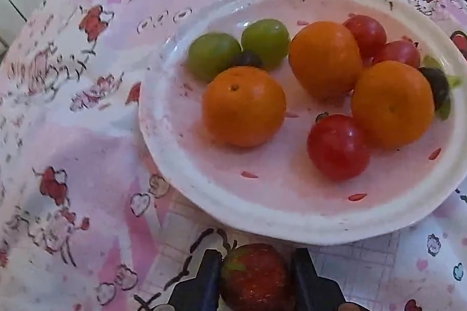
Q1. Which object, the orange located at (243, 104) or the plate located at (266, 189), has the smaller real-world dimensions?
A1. orange

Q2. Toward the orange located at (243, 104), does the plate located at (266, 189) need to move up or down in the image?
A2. up

